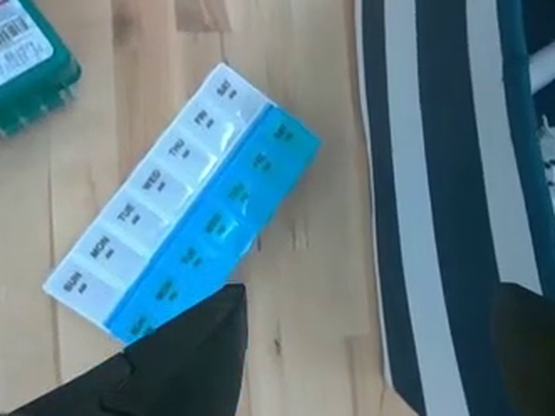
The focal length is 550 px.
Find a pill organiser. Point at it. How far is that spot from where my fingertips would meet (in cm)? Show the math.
Where the fingertips would meet: pixel (370, 305), depth ≈ 10.9 cm
Pill organiser: pixel (161, 247), depth ≈ 35.2 cm
Ahead = object depth - fingertip depth = 35.2 - 10.9 = 24.3 cm
Right of the fingertips ≈ -11.1 cm
Down from the fingertips ≈ 0.4 cm
Total distance = √(ahead² + right² + down²) = √(24.3² + (-11.1)² + 0.4²) = 26.7 cm
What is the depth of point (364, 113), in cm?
42.0
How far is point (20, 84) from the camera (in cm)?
32.0
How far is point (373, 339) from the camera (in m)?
0.427
